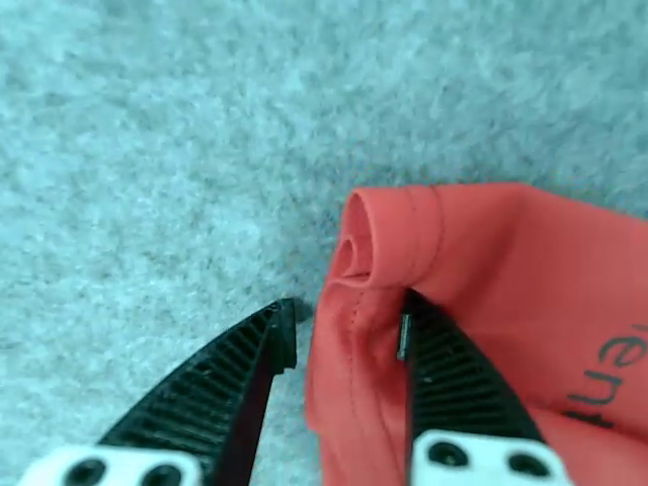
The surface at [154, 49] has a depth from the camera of 9.7 centimetres.
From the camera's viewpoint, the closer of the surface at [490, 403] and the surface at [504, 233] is the surface at [490, 403].
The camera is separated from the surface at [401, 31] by 9.5 centimetres.
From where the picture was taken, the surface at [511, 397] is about 8.8 centimetres away.
